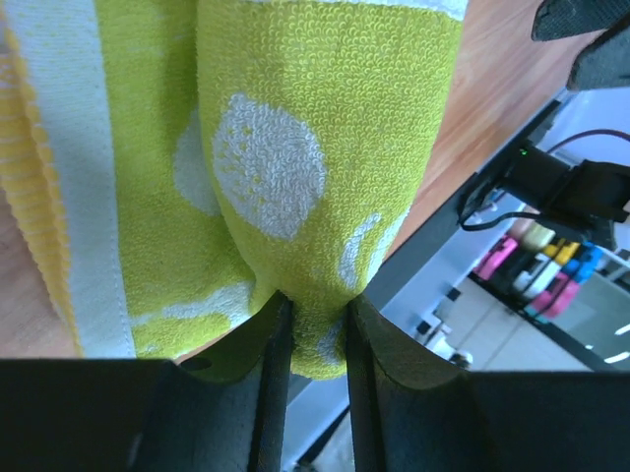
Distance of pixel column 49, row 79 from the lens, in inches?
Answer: about 3.3 in
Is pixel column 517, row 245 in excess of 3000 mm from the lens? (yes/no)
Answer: yes
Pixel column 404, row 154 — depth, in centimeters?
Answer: about 10.3 cm
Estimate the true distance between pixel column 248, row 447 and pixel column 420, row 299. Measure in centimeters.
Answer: about 64.5 cm
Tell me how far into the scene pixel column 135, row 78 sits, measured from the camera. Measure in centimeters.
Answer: about 9.6 cm
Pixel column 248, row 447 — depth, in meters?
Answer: about 0.062 m
